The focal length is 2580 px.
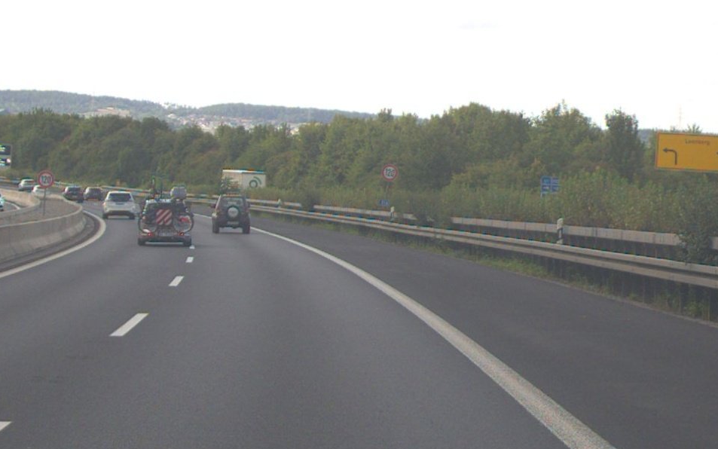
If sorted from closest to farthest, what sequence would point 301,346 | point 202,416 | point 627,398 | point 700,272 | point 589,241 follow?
point 202,416 → point 627,398 → point 301,346 → point 700,272 → point 589,241

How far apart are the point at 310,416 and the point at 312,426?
2.74ft

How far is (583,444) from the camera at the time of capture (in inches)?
660

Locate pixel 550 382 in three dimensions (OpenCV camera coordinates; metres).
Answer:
(1.68, 1.37, 22.58)

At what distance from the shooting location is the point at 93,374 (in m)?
23.1

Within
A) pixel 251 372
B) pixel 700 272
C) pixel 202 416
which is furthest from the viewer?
pixel 700 272

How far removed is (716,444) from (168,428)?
3794mm

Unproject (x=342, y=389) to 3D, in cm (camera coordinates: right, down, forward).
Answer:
(-14, 136, 2139)

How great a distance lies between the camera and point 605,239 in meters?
55.2

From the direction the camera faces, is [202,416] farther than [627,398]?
No

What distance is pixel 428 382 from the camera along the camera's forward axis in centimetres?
2243

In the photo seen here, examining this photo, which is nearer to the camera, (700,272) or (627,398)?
(627,398)

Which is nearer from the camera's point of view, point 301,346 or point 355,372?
point 355,372

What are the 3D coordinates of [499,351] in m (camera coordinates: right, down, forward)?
(1.48, 1.32, 26.98)

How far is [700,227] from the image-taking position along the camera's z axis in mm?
38928

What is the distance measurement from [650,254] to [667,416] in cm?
2641

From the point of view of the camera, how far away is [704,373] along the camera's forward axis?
941 inches

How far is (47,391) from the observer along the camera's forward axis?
20.8 meters

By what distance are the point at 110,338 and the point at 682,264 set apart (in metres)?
15.5

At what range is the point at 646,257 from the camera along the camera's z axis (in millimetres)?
46428

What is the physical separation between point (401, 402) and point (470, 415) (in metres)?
1.55

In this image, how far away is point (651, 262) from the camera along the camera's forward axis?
45.2 m

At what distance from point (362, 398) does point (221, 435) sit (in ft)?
11.3
